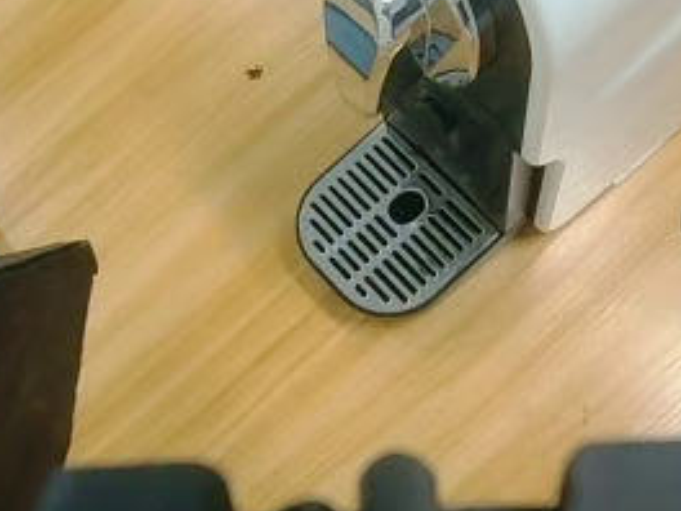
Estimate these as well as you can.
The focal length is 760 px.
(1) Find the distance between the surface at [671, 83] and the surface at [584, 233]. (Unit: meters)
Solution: approx. 0.090 meters
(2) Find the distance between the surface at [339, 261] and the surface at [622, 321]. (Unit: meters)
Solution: approx. 0.139 meters
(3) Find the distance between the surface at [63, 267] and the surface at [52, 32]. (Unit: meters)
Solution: approx. 0.392 meters
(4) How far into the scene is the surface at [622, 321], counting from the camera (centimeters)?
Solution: approx. 35.7 centimeters
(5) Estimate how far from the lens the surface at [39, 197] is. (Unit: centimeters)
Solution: approx. 43.0 centimeters
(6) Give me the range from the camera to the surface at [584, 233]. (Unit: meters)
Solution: approx. 0.374 meters
